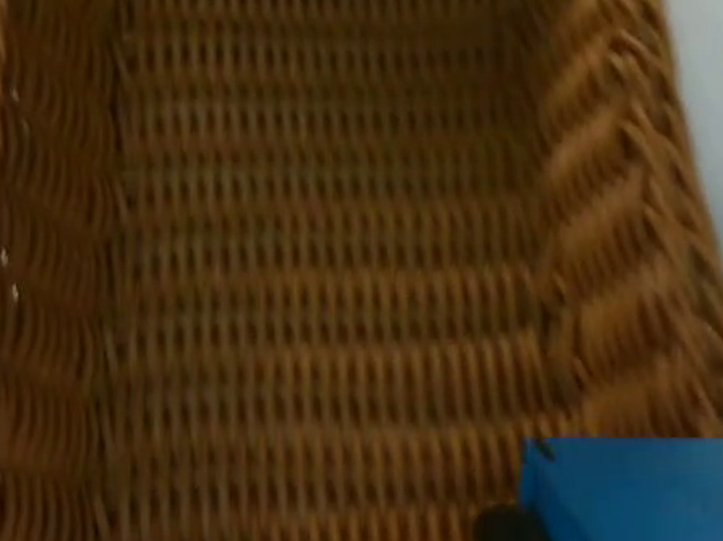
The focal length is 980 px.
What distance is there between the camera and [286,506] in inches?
10.79

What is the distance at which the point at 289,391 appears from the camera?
0.288 metres

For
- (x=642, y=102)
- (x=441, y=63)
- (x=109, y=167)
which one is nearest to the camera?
(x=642, y=102)

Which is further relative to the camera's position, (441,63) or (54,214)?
(441,63)

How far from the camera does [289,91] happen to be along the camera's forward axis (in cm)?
32.9

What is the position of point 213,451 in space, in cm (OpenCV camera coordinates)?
(-4.2, 5.2, 28.1)

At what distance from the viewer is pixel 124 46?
332 mm

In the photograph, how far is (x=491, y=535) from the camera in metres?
0.106

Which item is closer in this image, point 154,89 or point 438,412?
point 438,412

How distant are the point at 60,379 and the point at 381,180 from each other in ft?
0.382

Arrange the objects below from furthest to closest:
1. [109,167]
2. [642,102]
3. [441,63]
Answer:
1. [441,63]
2. [109,167]
3. [642,102]

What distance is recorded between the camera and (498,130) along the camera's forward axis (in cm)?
32.8

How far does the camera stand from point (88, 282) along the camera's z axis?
29.0cm

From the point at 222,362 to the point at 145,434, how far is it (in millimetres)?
30

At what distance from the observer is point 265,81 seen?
33.0 centimetres

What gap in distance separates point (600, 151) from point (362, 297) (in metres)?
0.082

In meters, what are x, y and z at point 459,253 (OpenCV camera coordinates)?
(0.031, -0.005, 0.309)

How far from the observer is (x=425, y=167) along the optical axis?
321 mm

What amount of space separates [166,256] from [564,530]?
222mm

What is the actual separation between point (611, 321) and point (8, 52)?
0.591 ft

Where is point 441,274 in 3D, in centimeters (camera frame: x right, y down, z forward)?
(2.5, 0.1, 30.5)

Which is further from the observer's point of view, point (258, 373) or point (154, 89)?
point (154, 89)
